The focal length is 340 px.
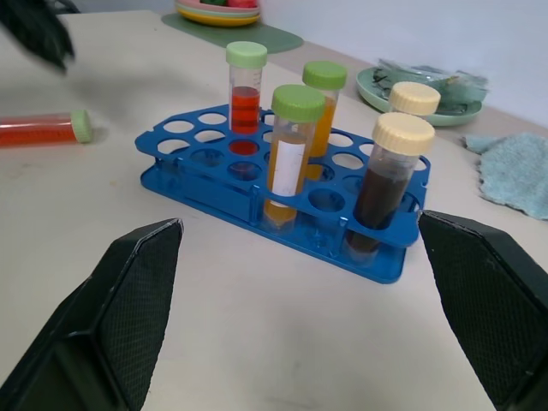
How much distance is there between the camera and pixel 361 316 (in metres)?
0.23

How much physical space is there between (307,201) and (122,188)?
17.5 cm

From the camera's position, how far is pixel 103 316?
0.06 m

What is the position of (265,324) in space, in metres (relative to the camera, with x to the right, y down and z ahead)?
(-0.002, 0.080, 0.222)

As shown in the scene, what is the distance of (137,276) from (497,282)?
0.07 meters

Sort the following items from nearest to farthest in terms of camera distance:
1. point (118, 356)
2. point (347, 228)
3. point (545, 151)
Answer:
1. point (118, 356)
2. point (347, 228)
3. point (545, 151)

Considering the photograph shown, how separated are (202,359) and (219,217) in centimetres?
12.3

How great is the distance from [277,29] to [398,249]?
2.262 ft

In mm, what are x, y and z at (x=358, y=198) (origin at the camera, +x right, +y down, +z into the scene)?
(63, -3, 237)

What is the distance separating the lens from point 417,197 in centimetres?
27.4

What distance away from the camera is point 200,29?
2.487ft

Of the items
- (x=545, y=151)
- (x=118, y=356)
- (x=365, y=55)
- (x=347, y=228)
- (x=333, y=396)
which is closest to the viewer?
(x=118, y=356)

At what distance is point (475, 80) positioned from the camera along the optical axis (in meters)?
0.49

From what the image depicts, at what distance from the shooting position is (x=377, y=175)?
21.2 cm

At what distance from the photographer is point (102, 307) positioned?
0.06 m

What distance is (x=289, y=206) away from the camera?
9.80 inches

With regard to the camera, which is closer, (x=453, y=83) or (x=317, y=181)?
(x=317, y=181)

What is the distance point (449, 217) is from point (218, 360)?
16.3 centimetres

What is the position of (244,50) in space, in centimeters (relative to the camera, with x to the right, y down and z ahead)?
(-1.9, -12.7, 28.1)

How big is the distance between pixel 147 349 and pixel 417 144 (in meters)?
0.17

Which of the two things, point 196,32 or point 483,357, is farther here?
point 196,32

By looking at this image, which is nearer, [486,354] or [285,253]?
[486,354]

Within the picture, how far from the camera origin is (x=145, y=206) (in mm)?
297
